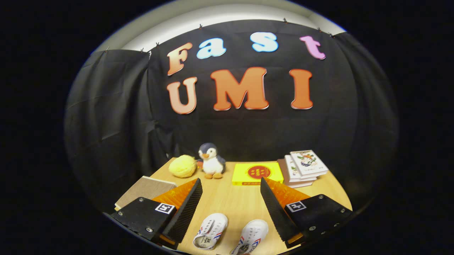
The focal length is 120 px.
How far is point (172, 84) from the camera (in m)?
0.825
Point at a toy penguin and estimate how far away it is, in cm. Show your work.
Location: (212, 160)
Edges: (202, 163), (223, 158)
Apparent size = sqrt((223 - 202)^2 + (163 - 158)^2) = 22 px
Real size ≈ 12.0 cm
Distance from the camera = focal length * real size / apparent size = 120 * 12.0 / 22 = 65.5 cm
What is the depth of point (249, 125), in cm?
76.8
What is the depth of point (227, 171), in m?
0.647
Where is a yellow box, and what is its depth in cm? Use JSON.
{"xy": [257, 173], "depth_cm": 55.2}
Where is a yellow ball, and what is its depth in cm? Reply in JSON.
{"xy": [182, 165], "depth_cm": 58.8}
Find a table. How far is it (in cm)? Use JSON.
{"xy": [234, 202], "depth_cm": 41.7}
